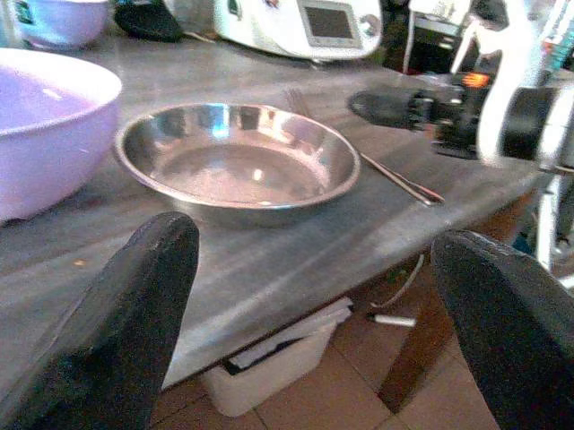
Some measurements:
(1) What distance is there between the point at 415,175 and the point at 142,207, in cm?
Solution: 21.2 centimeters.
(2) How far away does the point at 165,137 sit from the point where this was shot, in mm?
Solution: 256 millimeters.
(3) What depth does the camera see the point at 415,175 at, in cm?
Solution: 30.1 centimeters.
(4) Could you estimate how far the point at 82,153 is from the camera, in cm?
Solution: 16.8 centimeters.
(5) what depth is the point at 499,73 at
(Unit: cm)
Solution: 22.0 centimeters.
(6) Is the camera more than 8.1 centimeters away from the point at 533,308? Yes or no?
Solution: No.
